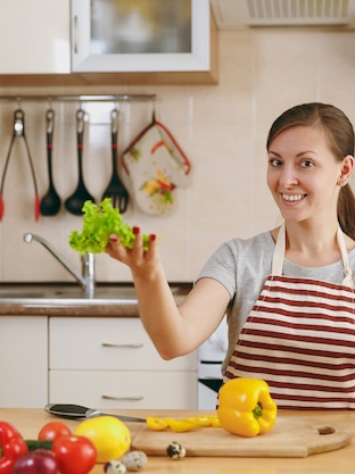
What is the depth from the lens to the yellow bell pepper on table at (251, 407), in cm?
137.8
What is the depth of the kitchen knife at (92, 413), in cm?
153.8
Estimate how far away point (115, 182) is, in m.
3.37
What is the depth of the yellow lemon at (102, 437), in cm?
125.1
